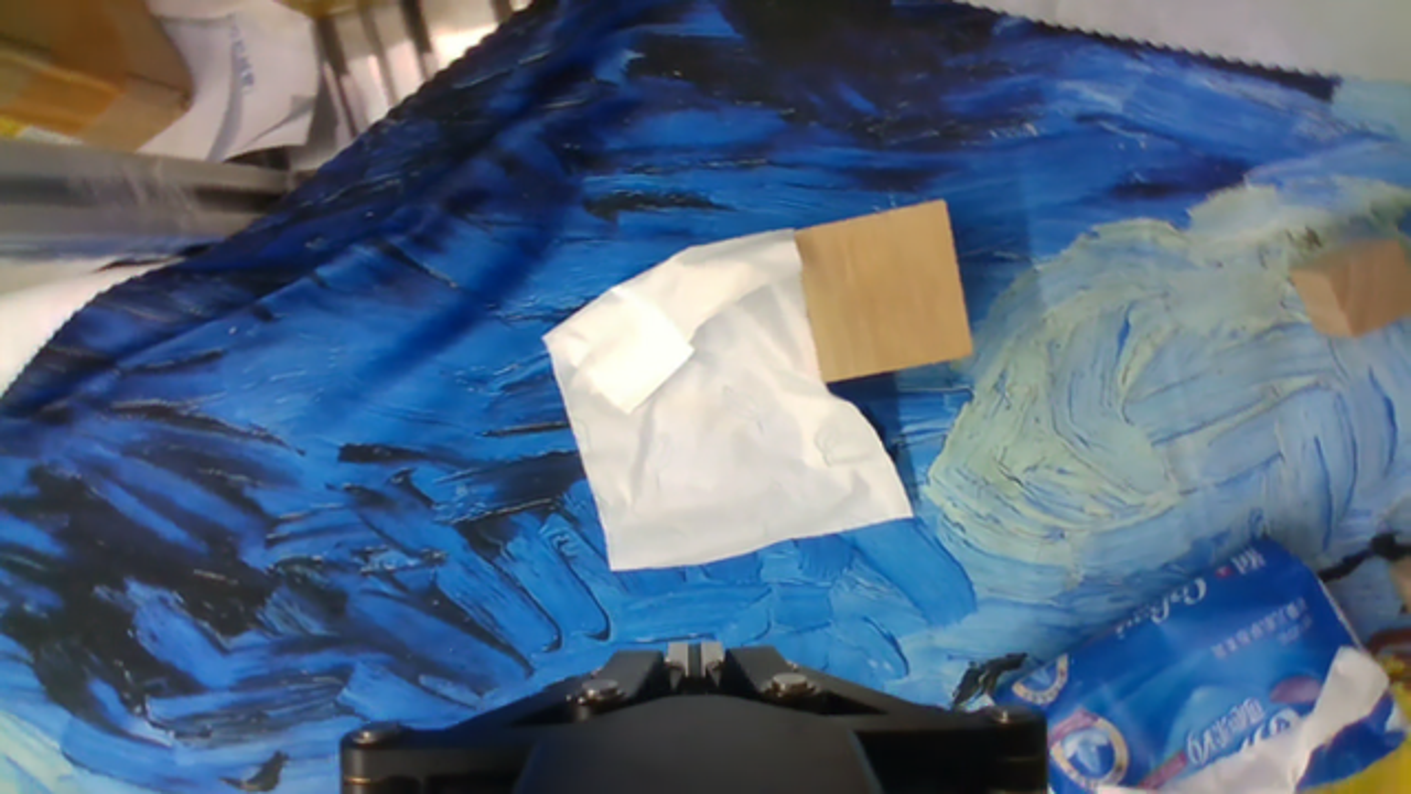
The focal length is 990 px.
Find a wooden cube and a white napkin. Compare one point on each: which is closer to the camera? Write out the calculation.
Wooden cube: pixel (889, 320), depth ≈ 38.0 cm
White napkin: pixel (737, 464), depth ≈ 43.9 cm
Compare the depths: 38.0 < 43.9
Closer to the camera: wooden cube
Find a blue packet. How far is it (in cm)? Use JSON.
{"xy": [1202, 676], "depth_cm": 40.0}
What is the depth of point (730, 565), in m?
0.454
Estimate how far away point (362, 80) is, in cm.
43.6
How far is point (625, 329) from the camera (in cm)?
43.1
